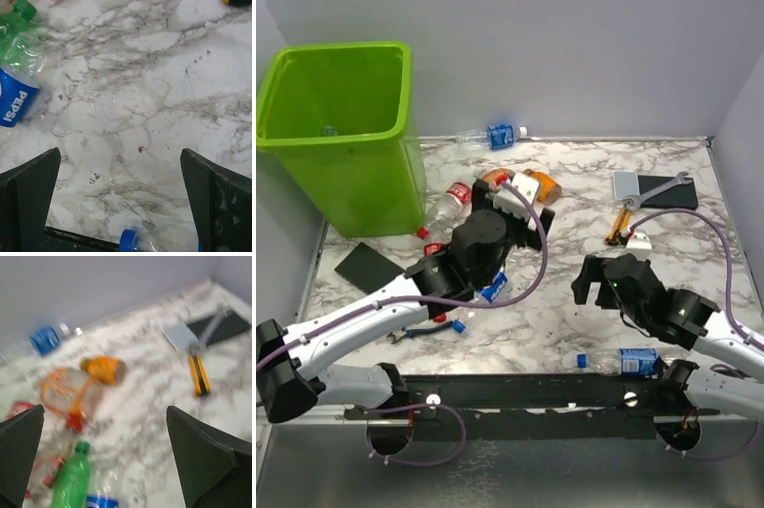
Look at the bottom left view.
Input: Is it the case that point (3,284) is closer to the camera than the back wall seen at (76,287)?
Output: yes
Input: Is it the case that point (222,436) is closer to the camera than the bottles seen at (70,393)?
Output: yes
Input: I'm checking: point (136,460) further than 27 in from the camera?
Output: no
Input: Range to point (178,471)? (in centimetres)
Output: about 12.4 cm
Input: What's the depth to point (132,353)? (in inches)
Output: about 23.6 in
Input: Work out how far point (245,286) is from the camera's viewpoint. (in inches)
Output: about 28.2 in
